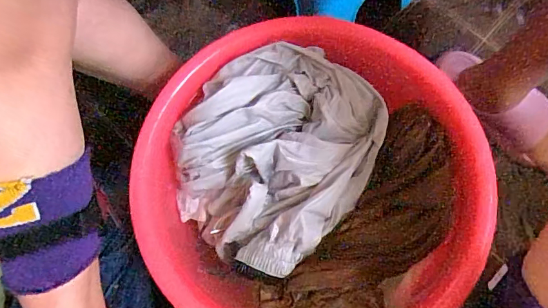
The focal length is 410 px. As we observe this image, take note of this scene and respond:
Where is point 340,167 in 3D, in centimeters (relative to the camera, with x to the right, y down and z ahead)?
(6.7, 1.4, 41.9)

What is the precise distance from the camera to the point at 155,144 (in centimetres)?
45.1

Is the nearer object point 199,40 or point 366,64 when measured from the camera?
point 366,64

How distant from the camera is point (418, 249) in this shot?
41.4 centimetres

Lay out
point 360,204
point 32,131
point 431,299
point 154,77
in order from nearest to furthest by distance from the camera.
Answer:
1. point 32,131
2. point 431,299
3. point 360,204
4. point 154,77

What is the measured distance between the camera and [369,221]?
1.405ft

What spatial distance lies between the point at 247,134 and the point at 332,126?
0.090 meters

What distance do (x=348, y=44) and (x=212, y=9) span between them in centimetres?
24.9

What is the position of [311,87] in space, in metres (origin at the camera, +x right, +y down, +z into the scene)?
(0.040, -0.072, 0.451)

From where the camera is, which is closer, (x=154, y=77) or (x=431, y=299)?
(x=431, y=299)

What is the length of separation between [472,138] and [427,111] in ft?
0.175

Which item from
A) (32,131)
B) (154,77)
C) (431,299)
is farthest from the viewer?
(154,77)

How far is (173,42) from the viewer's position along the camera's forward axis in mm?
599

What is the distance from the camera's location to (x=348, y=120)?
0.433 m

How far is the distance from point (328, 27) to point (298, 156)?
0.159 m

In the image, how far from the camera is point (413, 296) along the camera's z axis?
0.398 meters

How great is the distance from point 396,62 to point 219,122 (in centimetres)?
20.5

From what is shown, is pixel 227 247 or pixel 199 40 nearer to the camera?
pixel 227 247

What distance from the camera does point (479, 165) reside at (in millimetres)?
414

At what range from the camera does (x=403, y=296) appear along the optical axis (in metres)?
0.401

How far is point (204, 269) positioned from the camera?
436 mm

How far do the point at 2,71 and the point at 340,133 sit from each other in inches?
11.58

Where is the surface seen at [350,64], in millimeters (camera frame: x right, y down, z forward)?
(87, -102, 471)
